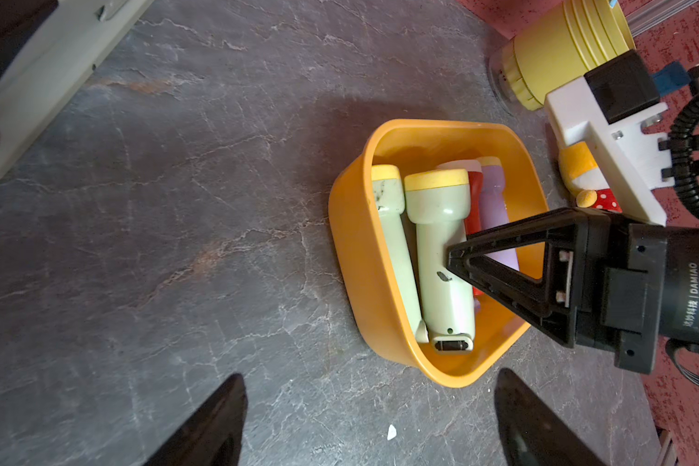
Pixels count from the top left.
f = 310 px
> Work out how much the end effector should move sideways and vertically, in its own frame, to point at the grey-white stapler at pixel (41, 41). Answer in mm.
131 millimetres left, 88 millimetres up
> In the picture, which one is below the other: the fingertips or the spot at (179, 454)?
the spot at (179, 454)
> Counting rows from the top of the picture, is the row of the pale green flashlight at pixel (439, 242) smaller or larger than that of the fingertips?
smaller
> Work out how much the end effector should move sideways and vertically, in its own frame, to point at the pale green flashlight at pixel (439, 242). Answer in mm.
50 millimetres right, 34 millimetres down
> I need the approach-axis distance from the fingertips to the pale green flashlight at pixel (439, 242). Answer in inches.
5.1 inches
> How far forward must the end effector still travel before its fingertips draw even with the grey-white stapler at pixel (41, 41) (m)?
0.076 metres
